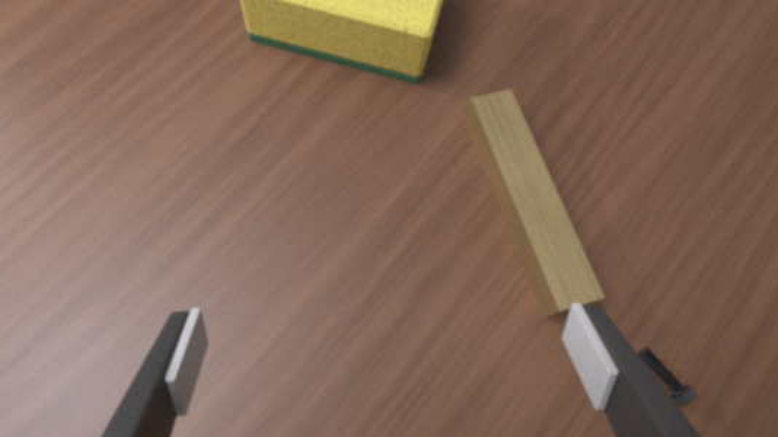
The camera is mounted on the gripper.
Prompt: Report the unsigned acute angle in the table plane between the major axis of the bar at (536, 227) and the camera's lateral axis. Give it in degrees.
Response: 73

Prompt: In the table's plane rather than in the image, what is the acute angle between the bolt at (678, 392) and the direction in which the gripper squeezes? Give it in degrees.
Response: 53

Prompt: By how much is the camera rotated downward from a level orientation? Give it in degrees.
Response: 68

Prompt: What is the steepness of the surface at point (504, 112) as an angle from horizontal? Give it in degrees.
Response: 0

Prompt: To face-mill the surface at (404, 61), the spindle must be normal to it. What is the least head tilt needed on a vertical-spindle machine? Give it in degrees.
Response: 90

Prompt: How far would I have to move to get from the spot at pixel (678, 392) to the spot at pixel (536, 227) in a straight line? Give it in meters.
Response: 0.096

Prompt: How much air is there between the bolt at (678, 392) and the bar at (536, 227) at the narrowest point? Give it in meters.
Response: 0.030

